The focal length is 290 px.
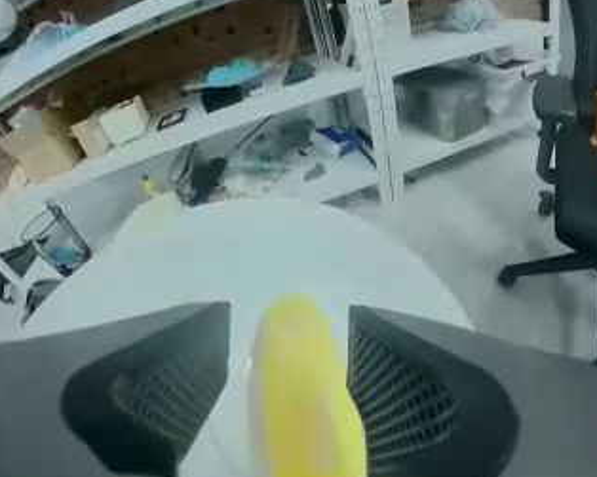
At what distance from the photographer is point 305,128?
1385 millimetres

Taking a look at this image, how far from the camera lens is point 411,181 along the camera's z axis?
123.9 centimetres

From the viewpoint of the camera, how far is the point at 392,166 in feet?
3.530

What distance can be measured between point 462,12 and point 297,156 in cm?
96.0

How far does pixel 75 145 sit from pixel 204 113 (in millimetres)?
567

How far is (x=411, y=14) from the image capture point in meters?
1.191

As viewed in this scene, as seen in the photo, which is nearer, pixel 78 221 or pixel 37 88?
pixel 37 88

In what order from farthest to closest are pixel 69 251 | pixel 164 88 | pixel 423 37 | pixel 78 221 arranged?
pixel 78 221
pixel 164 88
pixel 69 251
pixel 423 37

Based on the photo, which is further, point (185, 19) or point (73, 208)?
point (73, 208)

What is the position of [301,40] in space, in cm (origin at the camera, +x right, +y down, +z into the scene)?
(2.2, -99.1, 122.1)

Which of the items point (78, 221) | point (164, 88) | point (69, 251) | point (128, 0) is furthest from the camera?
point (78, 221)

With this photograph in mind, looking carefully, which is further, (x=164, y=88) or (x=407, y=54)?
(x=164, y=88)

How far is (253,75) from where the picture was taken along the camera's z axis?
33.09 inches

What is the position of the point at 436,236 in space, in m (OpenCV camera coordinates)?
(0.506, 0.008, 1.019)

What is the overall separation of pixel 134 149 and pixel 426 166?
49.45 inches

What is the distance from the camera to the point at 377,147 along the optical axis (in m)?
1.018

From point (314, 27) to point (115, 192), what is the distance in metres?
1.544

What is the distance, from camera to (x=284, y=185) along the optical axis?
46.57 inches

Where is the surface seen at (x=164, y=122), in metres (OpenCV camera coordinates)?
(-0.506, -0.416, 0.943)

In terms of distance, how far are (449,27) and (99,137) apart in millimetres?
1497

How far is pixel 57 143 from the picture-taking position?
2.706ft

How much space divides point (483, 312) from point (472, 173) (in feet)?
2.173

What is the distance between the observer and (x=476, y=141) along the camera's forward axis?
1.077 meters
